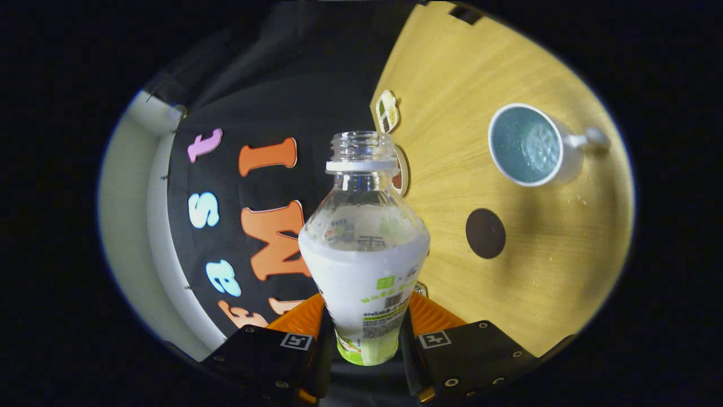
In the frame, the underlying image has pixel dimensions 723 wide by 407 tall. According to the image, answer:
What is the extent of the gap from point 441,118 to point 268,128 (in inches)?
30.35

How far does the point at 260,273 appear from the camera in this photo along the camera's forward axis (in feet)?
2.210

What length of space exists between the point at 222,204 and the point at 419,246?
0.902m

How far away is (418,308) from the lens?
102 mm

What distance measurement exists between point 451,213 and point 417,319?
31.8 cm

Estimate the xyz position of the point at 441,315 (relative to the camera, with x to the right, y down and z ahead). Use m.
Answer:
(0.045, 0.073, 0.089)

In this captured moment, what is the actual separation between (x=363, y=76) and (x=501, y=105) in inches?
36.34

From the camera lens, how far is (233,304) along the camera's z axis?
25.20 inches

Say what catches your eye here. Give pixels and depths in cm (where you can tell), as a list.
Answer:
- clear plastic bottle [365, 249]
- dark round coaster [484, 234]: 27.5 cm
- wooden table [543, 271]
- pale wall panel [133, 226]
- white cup [531, 146]

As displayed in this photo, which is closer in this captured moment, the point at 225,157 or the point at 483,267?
the point at 483,267

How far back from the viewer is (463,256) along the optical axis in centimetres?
33.9

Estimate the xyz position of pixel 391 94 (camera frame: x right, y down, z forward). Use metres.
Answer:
(0.077, -0.415, 0.462)

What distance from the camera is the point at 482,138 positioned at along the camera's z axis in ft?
0.770

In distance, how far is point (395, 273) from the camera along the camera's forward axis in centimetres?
6.9

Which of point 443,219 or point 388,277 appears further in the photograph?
point 443,219

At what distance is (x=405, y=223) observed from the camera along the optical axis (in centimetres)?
7.6

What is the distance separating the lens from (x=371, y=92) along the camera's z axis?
0.770m

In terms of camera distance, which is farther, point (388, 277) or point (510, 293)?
point (510, 293)
